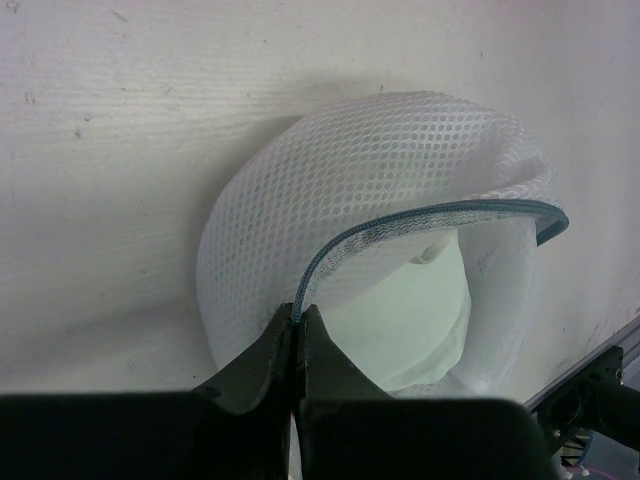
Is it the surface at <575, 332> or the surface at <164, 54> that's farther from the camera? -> The surface at <575, 332>.
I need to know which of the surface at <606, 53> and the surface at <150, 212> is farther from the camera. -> The surface at <606, 53>.
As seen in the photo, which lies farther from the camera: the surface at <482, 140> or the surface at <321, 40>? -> The surface at <321, 40>.
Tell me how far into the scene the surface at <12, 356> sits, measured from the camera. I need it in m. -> Approx. 0.151 m.
